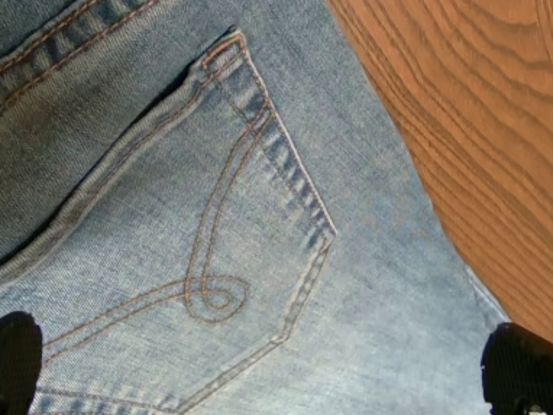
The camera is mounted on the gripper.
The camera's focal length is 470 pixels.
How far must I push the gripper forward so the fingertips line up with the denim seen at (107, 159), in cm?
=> Something like 7.4 cm.
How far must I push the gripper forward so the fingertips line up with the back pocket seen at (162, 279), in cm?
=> Something like 8.2 cm.
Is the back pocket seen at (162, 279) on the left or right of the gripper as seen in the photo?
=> Left, no doubt.
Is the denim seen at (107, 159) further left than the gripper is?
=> yes
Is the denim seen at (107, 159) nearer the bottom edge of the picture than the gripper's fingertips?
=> No.
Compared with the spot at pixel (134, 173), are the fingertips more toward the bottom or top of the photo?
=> The fingertips are nearer the bottom of the photo than the spot at pixel (134, 173).
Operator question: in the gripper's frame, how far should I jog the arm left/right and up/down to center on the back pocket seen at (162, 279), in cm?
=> It's 4.1 cm left and 5.0 cm down in the gripper's frame.
